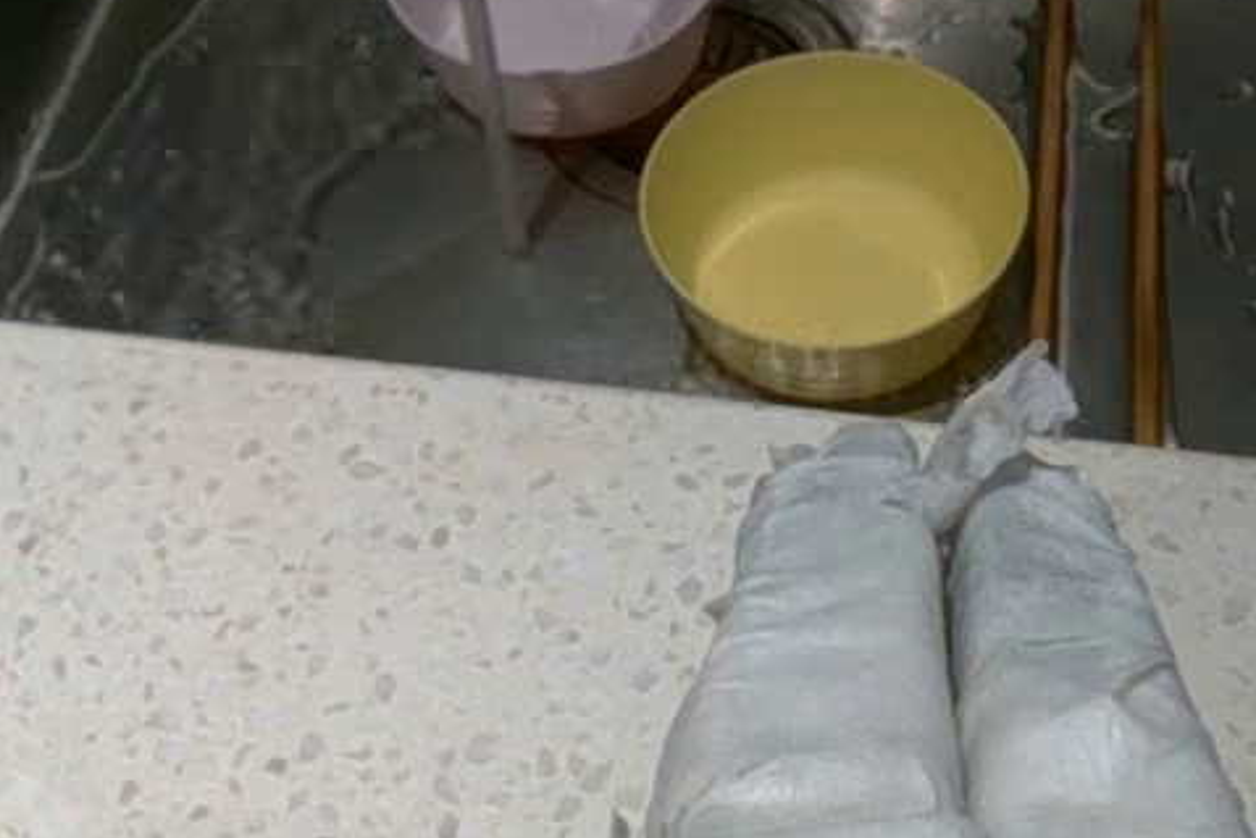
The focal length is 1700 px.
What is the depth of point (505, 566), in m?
0.272
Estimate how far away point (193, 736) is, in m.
0.260
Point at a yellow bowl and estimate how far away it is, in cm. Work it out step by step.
Position in the image: (829, 187)
Endpoints: (642, 227), (1023, 227)
Span in pixels = 1023 - 642 = 381 px
Actual span ~ 12.4 cm
Depth = focal length * actual span / span in pixels = 1700 * 12.4 / 381 = 55.3 cm
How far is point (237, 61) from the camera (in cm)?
66.1
